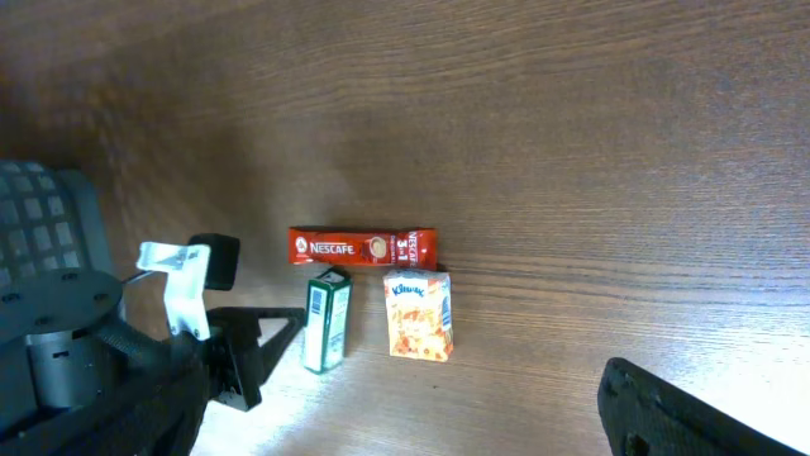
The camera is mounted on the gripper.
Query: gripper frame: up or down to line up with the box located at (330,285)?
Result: The gripper should go down.
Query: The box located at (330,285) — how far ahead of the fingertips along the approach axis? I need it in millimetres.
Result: Close to 243 millimetres.
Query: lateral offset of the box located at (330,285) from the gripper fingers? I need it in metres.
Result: 0.065 metres to the left or so.
